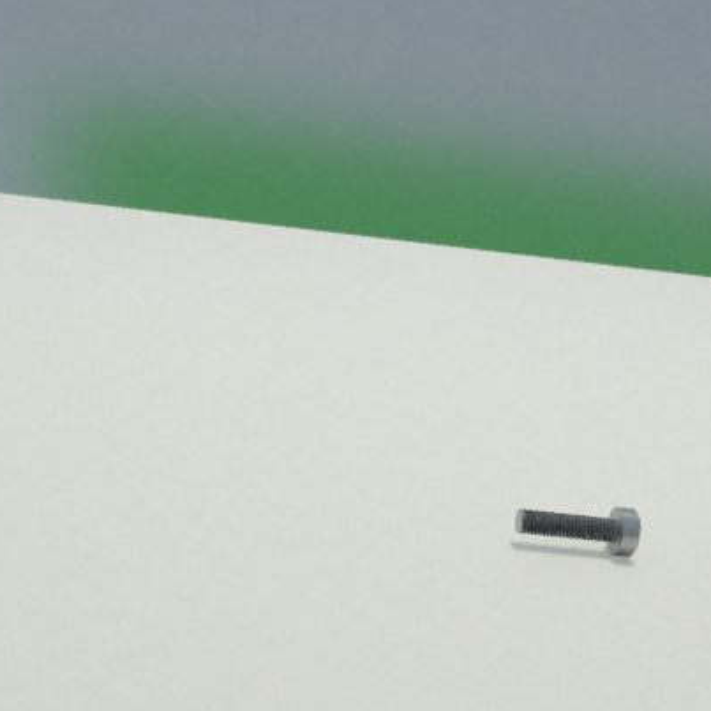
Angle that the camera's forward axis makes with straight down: 77°
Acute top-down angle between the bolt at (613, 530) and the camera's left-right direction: 8°
